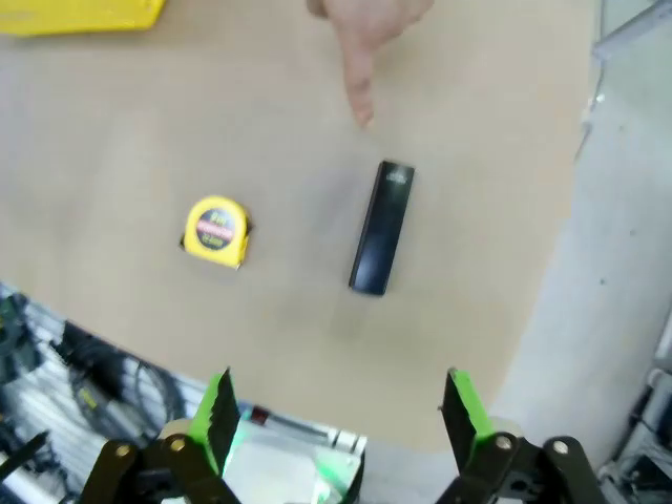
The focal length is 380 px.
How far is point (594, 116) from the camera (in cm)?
113.0
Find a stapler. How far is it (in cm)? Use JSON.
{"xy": [380, 225], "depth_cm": 30.8}
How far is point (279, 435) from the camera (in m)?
0.531
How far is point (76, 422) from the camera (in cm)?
57.8
